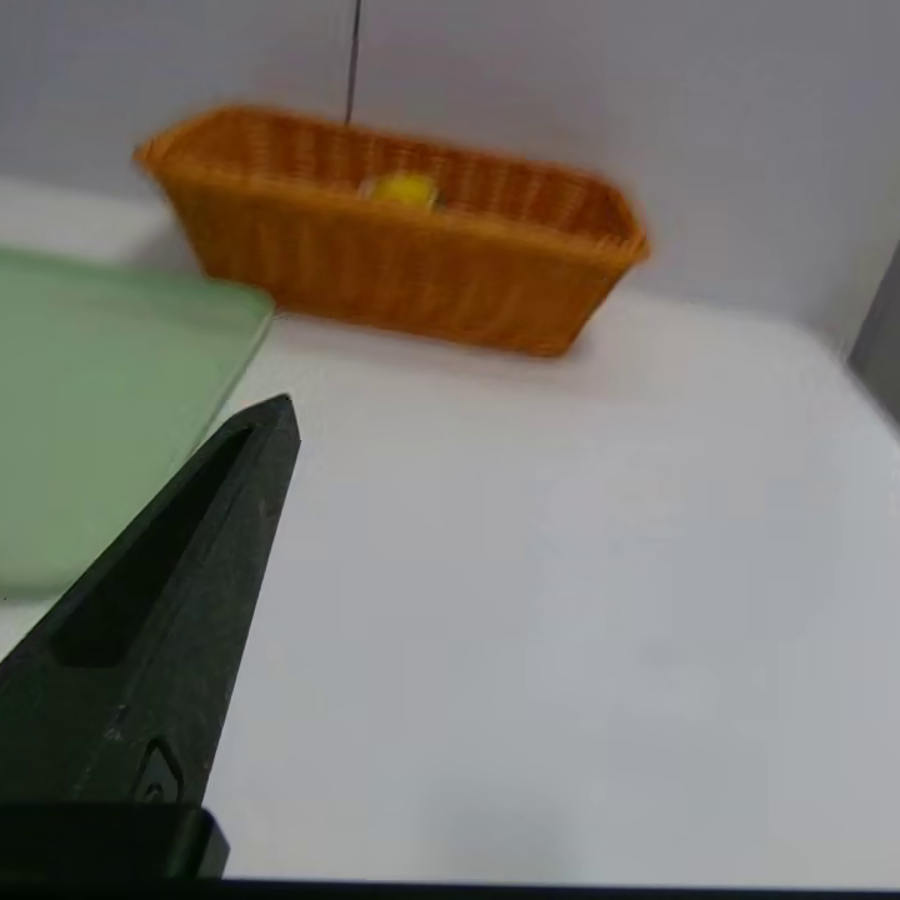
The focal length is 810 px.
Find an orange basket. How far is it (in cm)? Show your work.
Location: (395, 236)
Edges: (157, 184), (622, 276)
Span in pixels = sqrt((622 - 157)^2 + (276 - 184)^2) = 474 px
Real span: about 25.2 cm
Depth = focal length * real span / span in pixels = 810 * 25.2 / 474 = 43.1 cm
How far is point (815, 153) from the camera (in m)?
0.605
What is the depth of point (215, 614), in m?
0.088
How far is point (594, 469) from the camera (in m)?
0.420
